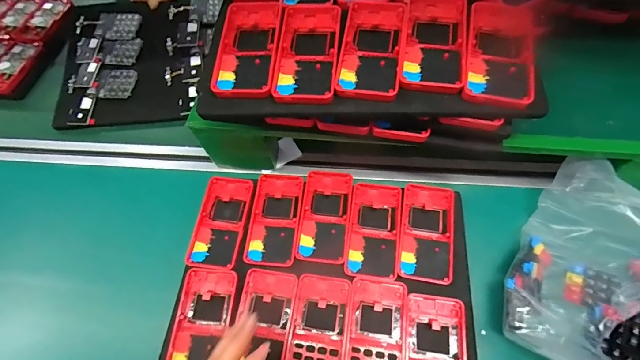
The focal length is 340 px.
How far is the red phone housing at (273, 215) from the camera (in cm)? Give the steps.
Endpoints: (279, 174), (267, 265)
Actual size ≈ 11.8 cm
Apparent size = √((279 - 267)² + (265 - 174)²) = 92 px
Distance from the camera = focal length · actual size / apparent size = 340 · 11.8 / 92 = 43.6 cm
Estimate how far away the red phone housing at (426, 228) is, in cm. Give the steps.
Endpoints: (431, 186), (424, 281)
Actual size ≈ 11.8 cm
Apparent size = √((431 - 424)² + (281 - 186)²) = 95 px
Distance from the camera = focal length · actual size / apparent size = 340 · 11.8 / 95 = 42.2 cm
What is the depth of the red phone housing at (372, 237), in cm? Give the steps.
Endpoints: (378, 184), (370, 276)
Actual size ≈ 11.5 cm
Apparent size = √((378 - 370)² + (276 - 184)²) = 92 px
Distance from the camera = focal length · actual size / apparent size = 340 · 11.5 / 92 = 42.5 cm
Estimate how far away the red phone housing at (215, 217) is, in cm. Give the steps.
Endpoints: (233, 178), (208, 268)
Actual size ≈ 12.1 cm
Apparent size = √((233 - 208)² + (268 - 178)²) = 93 px
Distance from the camera = focal length · actual size / apparent size = 340 · 12.1 / 93 = 44.2 cm
